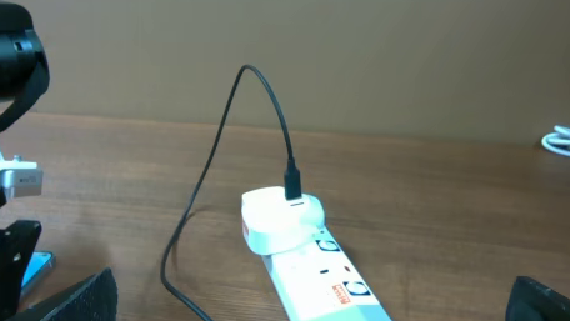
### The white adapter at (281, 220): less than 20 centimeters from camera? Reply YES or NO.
NO

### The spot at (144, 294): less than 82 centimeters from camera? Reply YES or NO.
YES

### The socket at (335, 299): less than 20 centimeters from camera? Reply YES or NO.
NO

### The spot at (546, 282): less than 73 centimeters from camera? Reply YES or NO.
YES

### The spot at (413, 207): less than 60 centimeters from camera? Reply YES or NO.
YES

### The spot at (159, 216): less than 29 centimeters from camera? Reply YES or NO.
NO

